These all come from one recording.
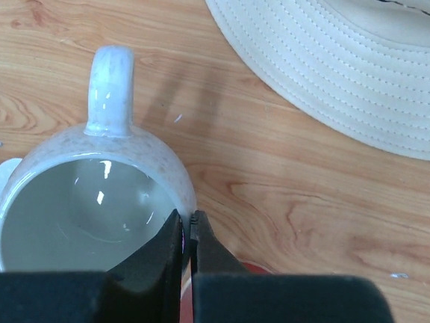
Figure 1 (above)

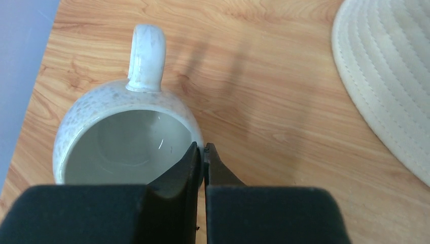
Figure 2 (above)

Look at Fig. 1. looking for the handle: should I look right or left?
left
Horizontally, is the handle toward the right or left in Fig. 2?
left
